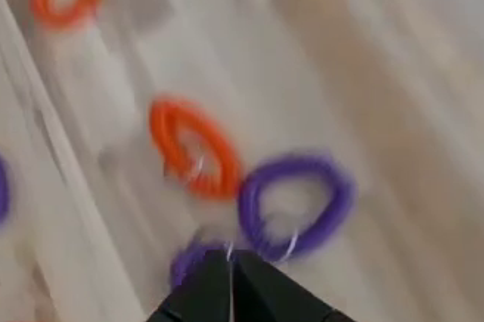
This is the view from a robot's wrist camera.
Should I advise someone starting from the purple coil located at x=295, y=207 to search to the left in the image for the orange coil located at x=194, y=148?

yes

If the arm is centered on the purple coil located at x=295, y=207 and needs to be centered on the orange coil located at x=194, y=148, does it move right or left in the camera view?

left

